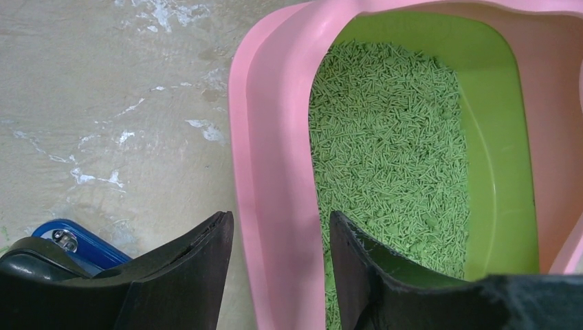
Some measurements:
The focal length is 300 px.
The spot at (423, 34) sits 28 centimetres from the camera.
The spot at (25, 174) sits 24 centimetres from the camera.
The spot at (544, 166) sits 27 centimetres from the camera.
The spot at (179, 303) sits 8 centimetres from the camera.
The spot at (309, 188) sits 15 centimetres from the camera.
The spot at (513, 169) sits 30 centimetres from the camera.
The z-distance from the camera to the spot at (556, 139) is 26 centimetres.
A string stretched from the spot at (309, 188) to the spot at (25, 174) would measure 24 centimetres.
